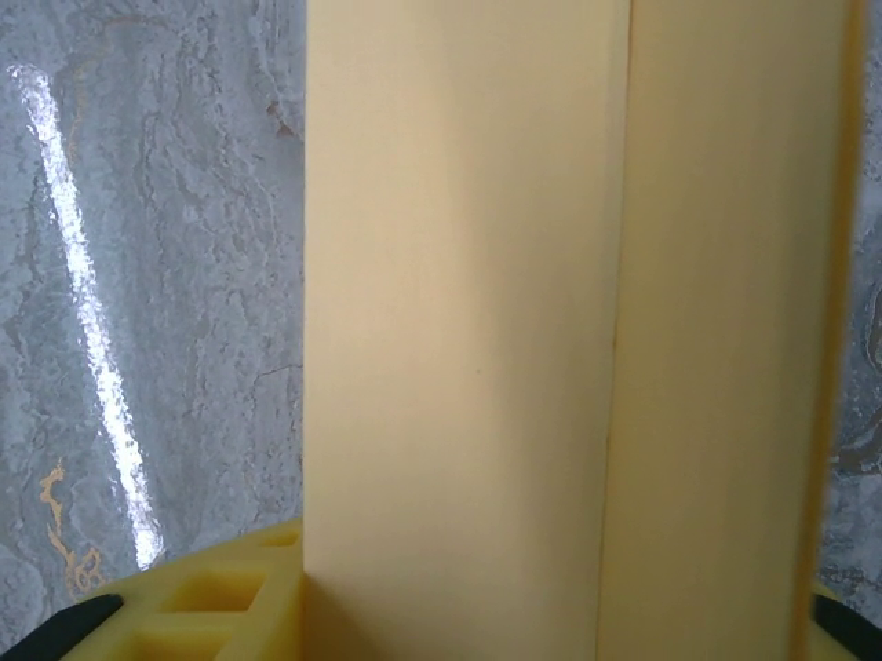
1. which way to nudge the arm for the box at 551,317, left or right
right
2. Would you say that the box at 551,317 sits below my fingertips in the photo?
no
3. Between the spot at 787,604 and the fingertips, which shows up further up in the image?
the fingertips
